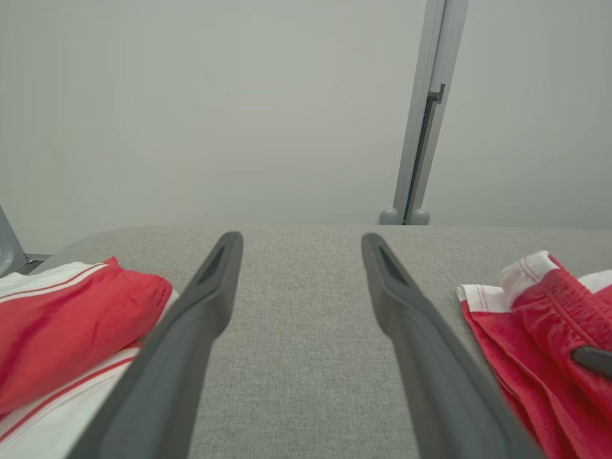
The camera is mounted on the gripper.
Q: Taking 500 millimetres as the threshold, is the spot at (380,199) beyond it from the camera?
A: Yes.
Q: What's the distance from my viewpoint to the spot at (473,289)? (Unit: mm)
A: 257 millimetres.
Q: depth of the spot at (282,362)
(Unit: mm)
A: 220 millimetres.
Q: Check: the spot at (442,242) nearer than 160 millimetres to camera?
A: No.
